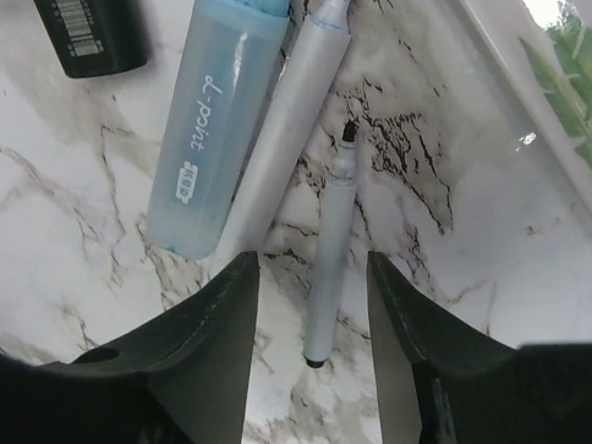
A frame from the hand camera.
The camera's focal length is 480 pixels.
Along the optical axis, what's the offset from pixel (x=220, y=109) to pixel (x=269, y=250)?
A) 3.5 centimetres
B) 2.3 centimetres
A)

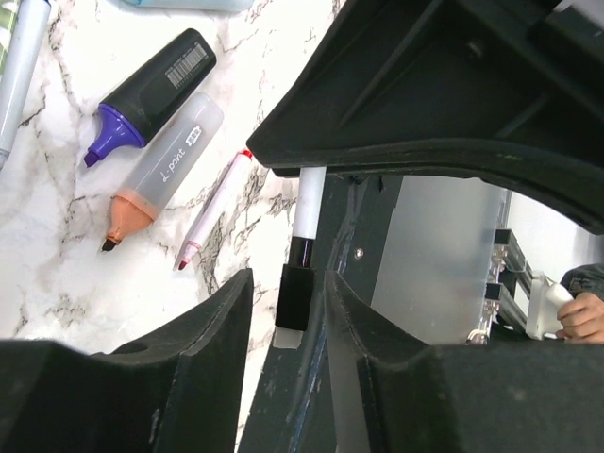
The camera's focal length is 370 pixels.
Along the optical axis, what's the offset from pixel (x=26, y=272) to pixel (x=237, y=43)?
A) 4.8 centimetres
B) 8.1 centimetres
B)

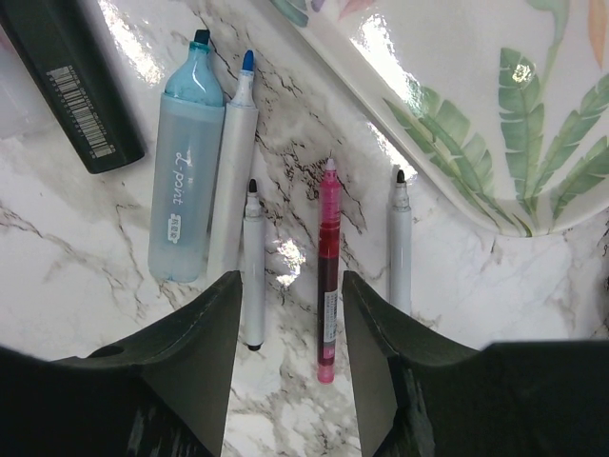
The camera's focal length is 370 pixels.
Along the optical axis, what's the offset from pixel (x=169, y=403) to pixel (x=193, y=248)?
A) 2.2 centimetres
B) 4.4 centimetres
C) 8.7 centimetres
C)

